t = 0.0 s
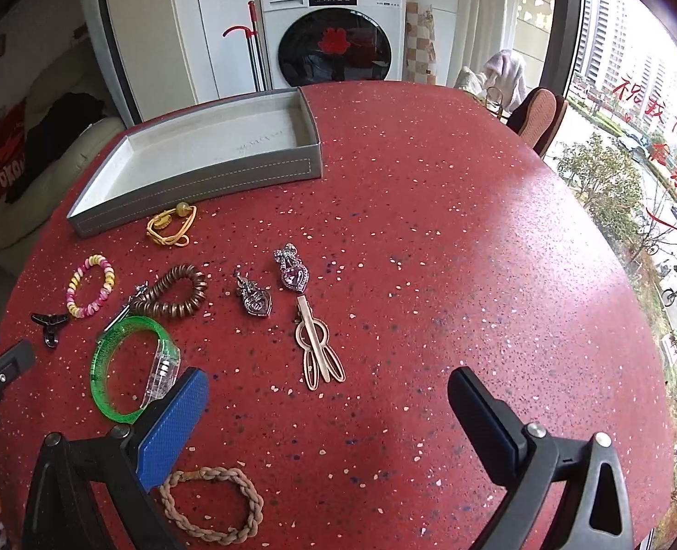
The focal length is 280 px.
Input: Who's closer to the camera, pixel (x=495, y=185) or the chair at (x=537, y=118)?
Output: Pixel (x=495, y=185) is closest.
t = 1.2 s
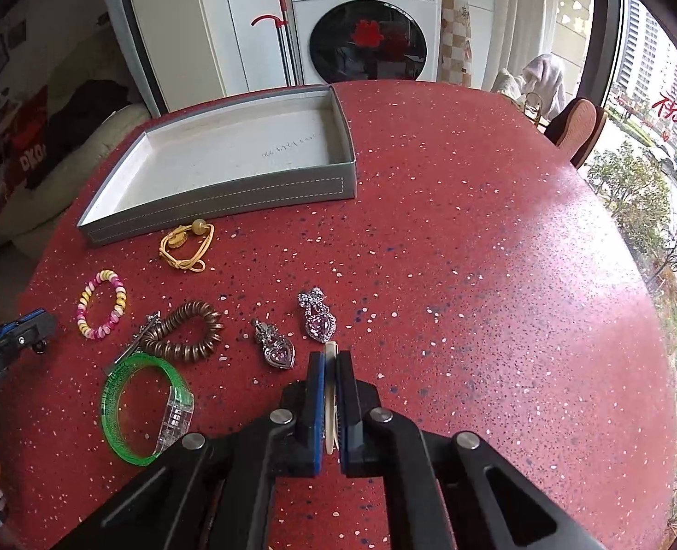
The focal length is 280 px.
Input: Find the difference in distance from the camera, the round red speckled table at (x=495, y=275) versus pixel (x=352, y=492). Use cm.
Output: About 7.0cm.
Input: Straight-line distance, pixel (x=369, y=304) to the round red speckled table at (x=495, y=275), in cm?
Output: Around 9.8cm.
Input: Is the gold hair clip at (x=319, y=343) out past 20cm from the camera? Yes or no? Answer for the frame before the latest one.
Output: no
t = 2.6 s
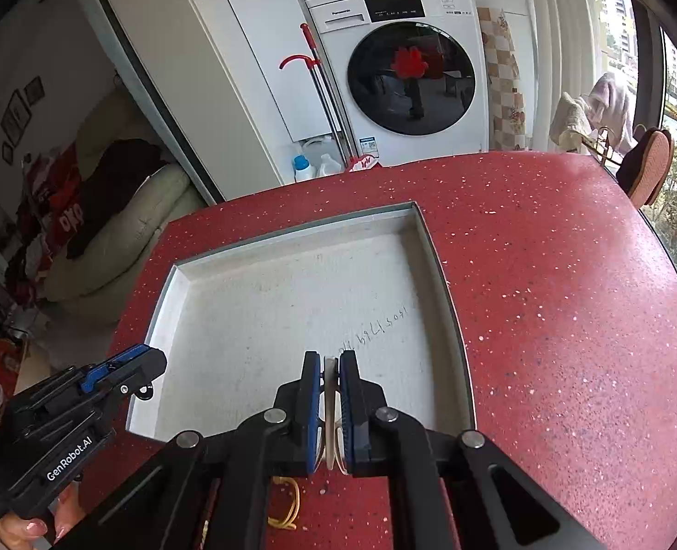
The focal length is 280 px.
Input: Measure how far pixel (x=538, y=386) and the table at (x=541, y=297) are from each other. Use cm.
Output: About 7.9cm.
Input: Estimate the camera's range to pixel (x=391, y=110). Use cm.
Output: I'd estimate 99.0cm.
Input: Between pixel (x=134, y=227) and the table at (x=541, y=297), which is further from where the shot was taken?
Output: Pixel (x=134, y=227), by depth.
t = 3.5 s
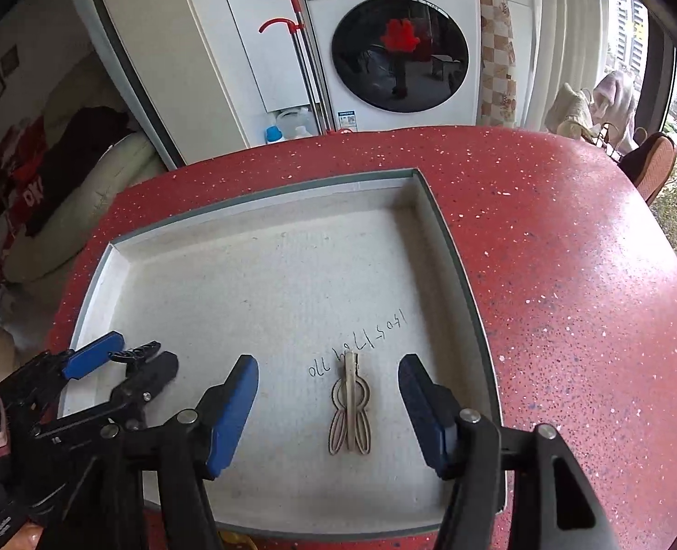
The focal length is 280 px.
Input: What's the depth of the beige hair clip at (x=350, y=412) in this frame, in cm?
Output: Maybe 13.4cm.
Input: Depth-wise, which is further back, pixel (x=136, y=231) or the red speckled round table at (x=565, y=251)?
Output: Pixel (x=136, y=231), by depth.
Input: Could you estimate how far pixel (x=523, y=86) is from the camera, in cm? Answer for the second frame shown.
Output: Depth: 56.8cm.
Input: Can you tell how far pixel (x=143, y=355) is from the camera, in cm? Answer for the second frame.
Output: It's roughly 14.6cm from the lens.
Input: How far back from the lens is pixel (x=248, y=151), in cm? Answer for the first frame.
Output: Depth: 28.8cm.
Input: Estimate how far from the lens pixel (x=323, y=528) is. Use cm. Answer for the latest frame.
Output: Estimated at 10.2cm.
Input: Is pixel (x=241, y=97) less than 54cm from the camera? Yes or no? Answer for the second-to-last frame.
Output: no
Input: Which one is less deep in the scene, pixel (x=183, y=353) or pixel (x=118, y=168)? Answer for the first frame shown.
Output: Pixel (x=183, y=353) is nearer.
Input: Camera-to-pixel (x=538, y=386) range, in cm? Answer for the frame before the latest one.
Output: About 15.9cm from the camera.
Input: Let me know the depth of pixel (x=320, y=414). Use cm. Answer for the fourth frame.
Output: Roughly 13.8cm from the viewpoint.
